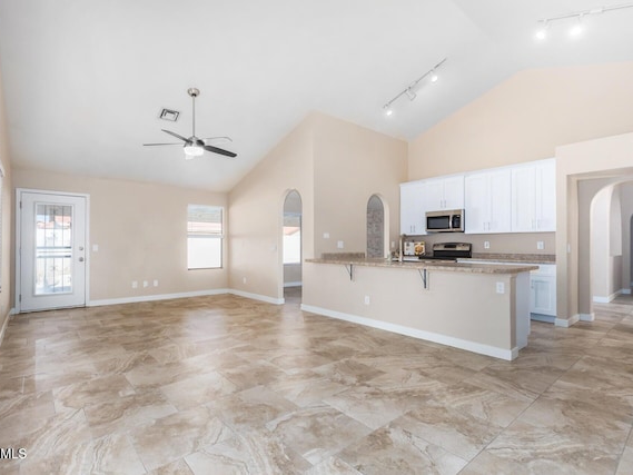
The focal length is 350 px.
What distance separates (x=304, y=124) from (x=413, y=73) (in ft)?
6.17

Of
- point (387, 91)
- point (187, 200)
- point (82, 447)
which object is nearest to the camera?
point (82, 447)

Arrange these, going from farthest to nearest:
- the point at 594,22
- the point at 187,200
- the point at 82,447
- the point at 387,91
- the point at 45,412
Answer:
the point at 187,200, the point at 387,91, the point at 594,22, the point at 45,412, the point at 82,447

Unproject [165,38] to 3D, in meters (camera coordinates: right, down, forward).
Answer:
(-1.69, -2.23, 3.81)

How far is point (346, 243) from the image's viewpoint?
620cm

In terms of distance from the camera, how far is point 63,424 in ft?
7.24

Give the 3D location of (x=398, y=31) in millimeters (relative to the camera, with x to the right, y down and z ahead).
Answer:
(1015, -2549, 4334)

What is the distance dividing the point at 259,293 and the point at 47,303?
12.2ft

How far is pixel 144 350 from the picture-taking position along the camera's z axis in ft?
12.3

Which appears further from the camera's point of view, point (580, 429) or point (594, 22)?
point (594, 22)

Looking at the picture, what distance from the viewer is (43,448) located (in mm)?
1942

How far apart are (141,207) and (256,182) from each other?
93.1 inches

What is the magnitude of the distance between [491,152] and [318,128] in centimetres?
307

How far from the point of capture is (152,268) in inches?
277

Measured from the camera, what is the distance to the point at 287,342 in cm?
411

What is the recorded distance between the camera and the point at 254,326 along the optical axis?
15.9 ft

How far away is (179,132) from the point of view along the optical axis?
551 cm

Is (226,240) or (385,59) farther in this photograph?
(226,240)

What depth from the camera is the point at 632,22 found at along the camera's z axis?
4.09m

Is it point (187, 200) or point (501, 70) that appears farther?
point (187, 200)

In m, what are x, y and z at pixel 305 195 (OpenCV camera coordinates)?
(-0.19, -0.72, 5.90)

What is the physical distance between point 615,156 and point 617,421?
142 inches

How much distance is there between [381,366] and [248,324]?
2307mm
